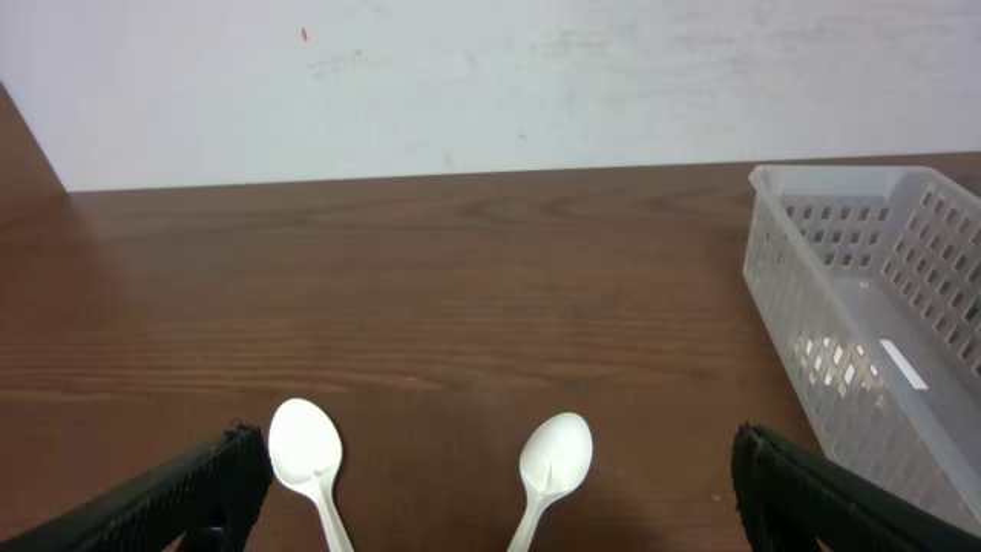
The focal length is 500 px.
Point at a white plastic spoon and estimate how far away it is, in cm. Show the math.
Location: (304, 439)
Opposite edges: (280, 479), (336, 473)
Apparent span = sqrt((336 - 280)^2 + (479 - 473)^2) = 56 px
True span ≈ 3.0 cm
Depth = focal length * true span / apparent span = 500 * 3.0 / 56 = 26.8 cm
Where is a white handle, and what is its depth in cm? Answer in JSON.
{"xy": [322, 500], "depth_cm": 26.0}
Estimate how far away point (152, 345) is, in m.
0.37
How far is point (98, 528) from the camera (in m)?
0.06
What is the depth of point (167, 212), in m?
0.56
